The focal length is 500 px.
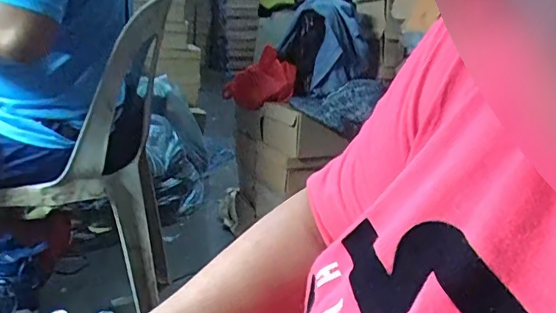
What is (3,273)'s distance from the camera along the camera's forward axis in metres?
0.880

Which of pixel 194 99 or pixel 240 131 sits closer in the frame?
pixel 240 131

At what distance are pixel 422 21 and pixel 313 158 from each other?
0.387 m

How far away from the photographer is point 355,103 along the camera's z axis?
1.089 meters

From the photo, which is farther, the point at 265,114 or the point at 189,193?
the point at 189,193

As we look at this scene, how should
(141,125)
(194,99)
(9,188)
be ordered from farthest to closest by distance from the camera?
(194,99)
(141,125)
(9,188)

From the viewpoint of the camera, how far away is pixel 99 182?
38.27 inches

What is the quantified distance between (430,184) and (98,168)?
2.788 feet

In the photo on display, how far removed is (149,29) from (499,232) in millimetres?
935

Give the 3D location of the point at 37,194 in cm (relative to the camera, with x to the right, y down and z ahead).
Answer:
(-43.8, 6.9, 91.0)

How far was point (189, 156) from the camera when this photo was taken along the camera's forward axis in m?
1.844

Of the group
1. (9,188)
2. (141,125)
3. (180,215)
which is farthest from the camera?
(180,215)

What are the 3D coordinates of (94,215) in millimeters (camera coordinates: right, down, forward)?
(-583, 186, 1586)

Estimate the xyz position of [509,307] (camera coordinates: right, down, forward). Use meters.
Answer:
(0.076, 0.049, 0.164)

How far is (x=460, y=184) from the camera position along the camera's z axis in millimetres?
196

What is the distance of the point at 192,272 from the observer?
144.1 centimetres

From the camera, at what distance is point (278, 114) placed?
116.8cm

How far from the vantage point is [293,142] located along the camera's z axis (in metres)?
1.114

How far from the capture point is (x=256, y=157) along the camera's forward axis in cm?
133.1

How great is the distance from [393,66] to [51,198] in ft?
2.918

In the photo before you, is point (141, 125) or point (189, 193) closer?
point (141, 125)

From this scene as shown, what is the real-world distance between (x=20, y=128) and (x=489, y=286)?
88.1 cm

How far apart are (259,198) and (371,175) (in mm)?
1048
